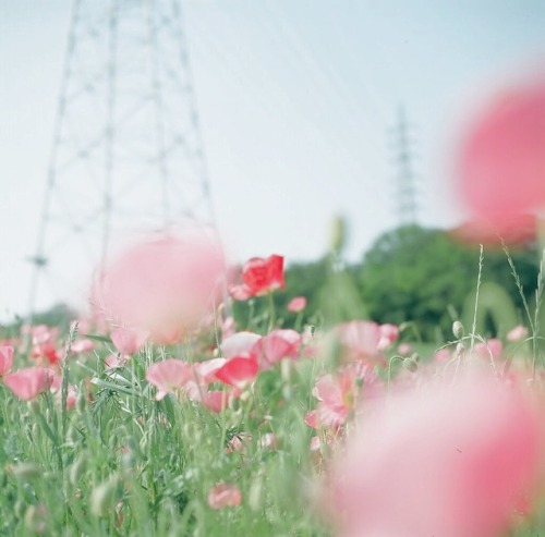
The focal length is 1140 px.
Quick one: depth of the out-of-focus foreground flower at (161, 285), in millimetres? 608 mm
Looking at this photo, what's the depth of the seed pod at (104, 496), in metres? 0.634 m
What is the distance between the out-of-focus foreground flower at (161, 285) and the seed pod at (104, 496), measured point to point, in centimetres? 12.5 cm
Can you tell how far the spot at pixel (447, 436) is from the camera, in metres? 0.412 m
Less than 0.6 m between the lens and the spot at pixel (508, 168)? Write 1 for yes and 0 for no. 1
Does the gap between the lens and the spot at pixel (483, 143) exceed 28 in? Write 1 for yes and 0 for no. 0
